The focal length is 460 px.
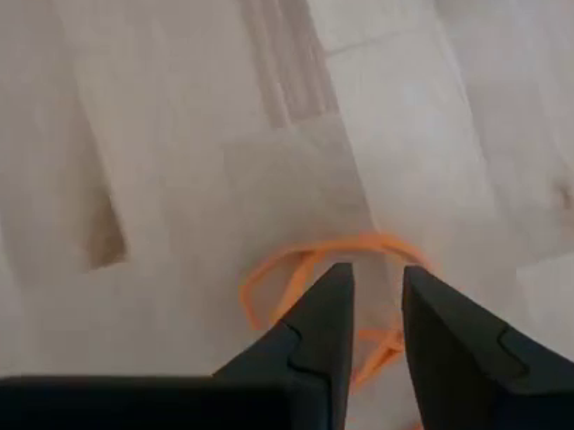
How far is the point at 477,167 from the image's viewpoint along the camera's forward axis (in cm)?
16.3

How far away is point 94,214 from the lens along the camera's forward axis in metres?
0.186

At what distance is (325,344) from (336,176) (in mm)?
111

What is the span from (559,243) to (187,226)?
14.1cm

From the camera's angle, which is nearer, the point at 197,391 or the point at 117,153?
the point at 197,391

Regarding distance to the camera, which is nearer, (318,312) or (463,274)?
(318,312)

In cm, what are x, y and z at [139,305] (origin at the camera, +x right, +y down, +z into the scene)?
(-5.7, 3.5, 18.6)

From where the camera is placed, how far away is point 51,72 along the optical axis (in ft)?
0.607

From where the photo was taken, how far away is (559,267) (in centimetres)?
16.1

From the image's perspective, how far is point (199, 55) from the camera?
17.6 cm

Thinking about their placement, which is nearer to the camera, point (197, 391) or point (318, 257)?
point (197, 391)

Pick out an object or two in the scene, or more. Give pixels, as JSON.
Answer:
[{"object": "orange band", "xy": [307, 270]}]

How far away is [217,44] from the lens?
175 mm

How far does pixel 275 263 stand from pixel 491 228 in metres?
0.083

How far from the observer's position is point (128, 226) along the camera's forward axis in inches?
7.28

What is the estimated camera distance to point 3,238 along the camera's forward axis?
0.193 m

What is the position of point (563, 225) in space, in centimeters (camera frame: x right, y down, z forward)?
(10.3, 0.4, 16.0)

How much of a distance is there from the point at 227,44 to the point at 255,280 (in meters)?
0.090
